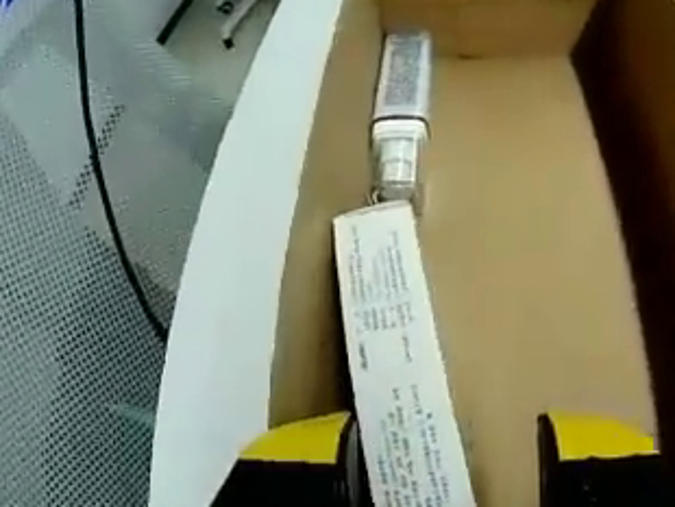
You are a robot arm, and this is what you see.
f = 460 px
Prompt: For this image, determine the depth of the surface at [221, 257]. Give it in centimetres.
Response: 24.7 centimeters.

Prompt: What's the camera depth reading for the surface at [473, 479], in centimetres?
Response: 15.9 centimeters.

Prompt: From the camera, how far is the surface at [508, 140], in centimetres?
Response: 23.0 centimeters.

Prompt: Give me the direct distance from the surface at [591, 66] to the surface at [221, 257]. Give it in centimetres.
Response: 25.1 centimeters.

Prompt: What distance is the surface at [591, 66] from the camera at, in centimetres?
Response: 23.8 centimeters.

